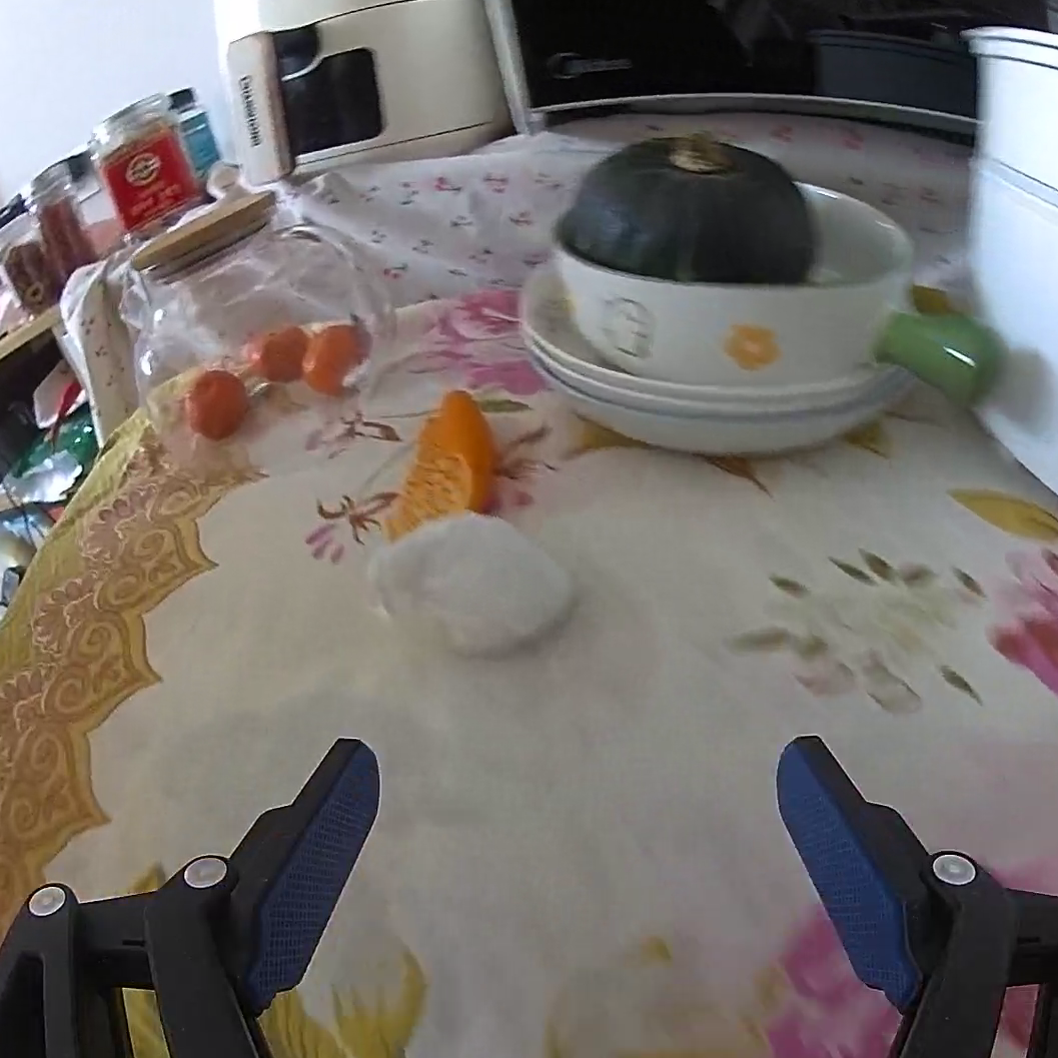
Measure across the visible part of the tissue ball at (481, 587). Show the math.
Real size: about 5.6 cm
Opposite edges: (392, 542), (559, 626)
Size in the image = sqrt((559 - 392)^2 + (626 - 542)^2) = 187 px
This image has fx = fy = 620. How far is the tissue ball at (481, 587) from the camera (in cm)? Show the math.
Distance from the camera = focal length * real size / size in the image = 620 * 5.6 / 187 = 18.6 cm
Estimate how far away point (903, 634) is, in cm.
17.1
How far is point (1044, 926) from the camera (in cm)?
5.7
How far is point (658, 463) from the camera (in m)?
0.237
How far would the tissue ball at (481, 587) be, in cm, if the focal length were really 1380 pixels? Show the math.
Distance from the camera = focal length * real size / size in the image = 1380 * 5.6 / 187 = 41.3 cm
